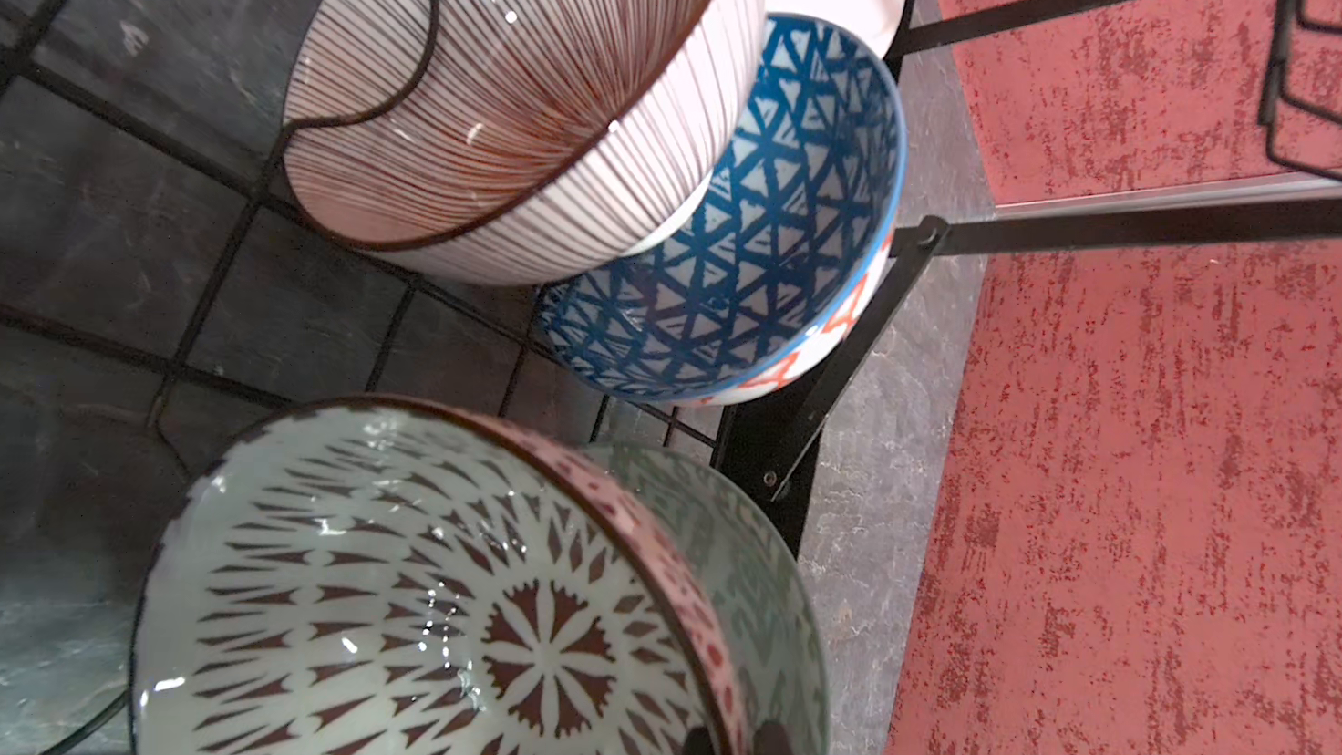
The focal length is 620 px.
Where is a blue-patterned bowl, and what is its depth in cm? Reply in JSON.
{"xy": [750, 286], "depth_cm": 17.7}
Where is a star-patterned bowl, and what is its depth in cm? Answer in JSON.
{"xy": [435, 667], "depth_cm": 13.9}
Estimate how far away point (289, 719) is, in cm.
12.5
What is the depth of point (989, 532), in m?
0.609
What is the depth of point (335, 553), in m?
0.124
